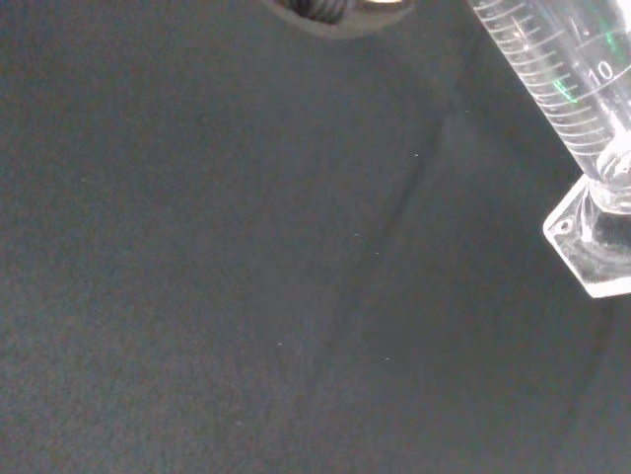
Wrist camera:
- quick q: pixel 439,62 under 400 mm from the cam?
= yes
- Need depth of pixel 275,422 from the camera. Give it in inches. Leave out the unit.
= 12
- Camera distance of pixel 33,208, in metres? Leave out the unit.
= 0.24
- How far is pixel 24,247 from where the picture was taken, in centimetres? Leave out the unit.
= 24
